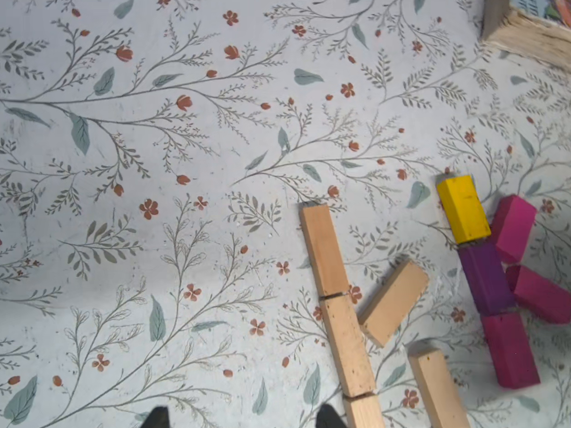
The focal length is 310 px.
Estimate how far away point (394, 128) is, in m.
0.321
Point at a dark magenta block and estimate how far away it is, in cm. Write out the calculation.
Pixel: (547, 299)
Endpoints: (530, 310), (547, 280)
Size in pixels = sqrt((547 - 530)^2 + (310 - 280)^2) = 34 px
Physical size ≈ 3.3 cm
Depth = focal length * physical size / size in pixels = 310 * 3.3 / 34 = 30.1 cm
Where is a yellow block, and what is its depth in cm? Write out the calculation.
Pixel: (458, 196)
Endpoints: (452, 177), (474, 239)
Size in pixels = sqrt((474 - 452)^2 + (239 - 177)^2) = 66 px
Physical size ≈ 6.0 cm
Depth = focal length * physical size / size in pixels = 310 * 6.0 / 66 = 28.2 cm
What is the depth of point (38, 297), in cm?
24.6
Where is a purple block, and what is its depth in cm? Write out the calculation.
Pixel: (480, 259)
Endpoints: (469, 284), (503, 272)
Size in pixels = sqrt((503 - 469)^2 + (284 - 272)^2) = 36 px
Physical size ≈ 3.3 cm
Depth = focal length * physical size / size in pixels = 310 * 3.3 / 36 = 28.4 cm
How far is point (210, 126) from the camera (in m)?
0.295
